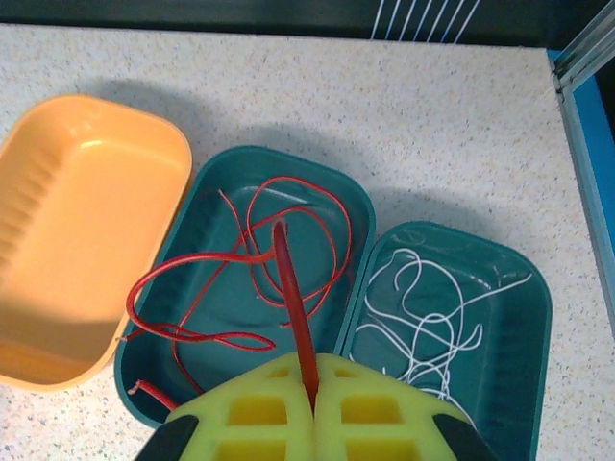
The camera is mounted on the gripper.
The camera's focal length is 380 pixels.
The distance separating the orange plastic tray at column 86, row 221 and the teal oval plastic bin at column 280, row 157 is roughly 20.7 cm.
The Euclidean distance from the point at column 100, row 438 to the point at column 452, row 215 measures 40.2 cm.
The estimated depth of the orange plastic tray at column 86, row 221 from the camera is 37.5 cm.
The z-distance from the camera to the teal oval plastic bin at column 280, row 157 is 34.3 cm.
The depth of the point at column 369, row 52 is 46.3 cm.
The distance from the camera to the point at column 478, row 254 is 35.0 cm.
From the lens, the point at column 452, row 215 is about 41.0 cm away.
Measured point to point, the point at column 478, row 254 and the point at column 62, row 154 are 42.2 cm apart.
